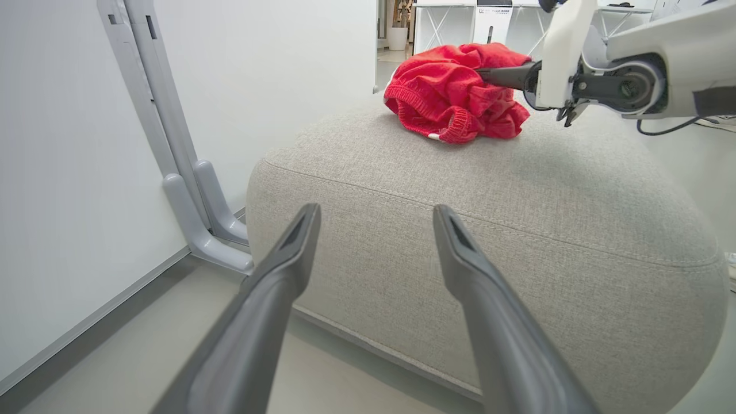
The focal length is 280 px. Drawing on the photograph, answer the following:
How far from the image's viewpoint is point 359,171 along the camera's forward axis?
32.2cm

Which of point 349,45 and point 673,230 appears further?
point 349,45

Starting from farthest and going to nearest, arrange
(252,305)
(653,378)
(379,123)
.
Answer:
(379,123)
(653,378)
(252,305)

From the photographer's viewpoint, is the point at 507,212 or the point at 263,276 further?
the point at 507,212

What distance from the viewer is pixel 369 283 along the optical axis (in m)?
0.319

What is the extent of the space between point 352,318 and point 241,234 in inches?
15.27

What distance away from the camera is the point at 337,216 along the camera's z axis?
315 mm

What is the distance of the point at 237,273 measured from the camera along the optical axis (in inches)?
24.48

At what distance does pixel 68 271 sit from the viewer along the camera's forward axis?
40.4 cm

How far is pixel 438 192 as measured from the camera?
0.938 feet

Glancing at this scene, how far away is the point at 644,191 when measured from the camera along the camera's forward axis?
264mm

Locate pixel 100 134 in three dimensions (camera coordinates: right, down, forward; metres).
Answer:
(-0.411, -0.100, 0.412)

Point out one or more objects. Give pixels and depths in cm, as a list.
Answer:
- seat (517,190): 27.3 cm

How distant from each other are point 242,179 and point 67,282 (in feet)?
1.231

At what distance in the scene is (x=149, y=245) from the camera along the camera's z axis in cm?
51.7

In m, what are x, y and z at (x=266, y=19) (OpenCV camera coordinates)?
(-0.243, -0.428, 0.656)

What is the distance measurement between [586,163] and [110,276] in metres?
0.718

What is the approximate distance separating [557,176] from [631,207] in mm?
67
